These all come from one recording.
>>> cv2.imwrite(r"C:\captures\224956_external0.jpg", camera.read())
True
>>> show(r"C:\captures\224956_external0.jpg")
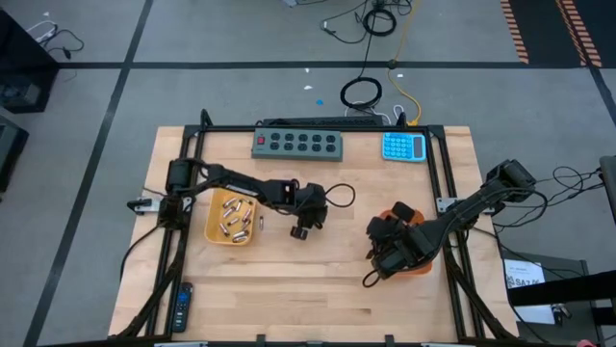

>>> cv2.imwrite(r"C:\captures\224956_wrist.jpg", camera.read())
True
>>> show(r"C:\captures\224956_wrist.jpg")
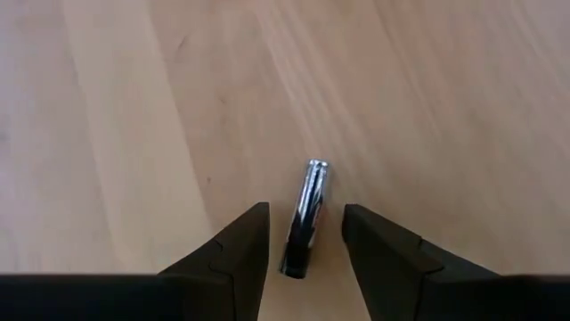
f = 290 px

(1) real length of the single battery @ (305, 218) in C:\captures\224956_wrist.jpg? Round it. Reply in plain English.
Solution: I'd guess 4 centimeters.
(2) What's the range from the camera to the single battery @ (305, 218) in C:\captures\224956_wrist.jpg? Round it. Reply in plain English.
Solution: Around 10 centimeters.
